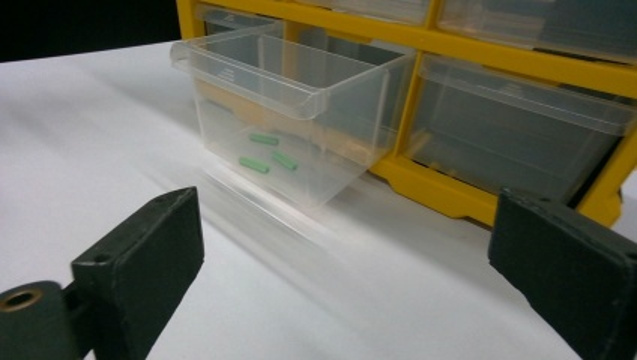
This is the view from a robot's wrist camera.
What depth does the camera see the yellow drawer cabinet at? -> 9.3 in
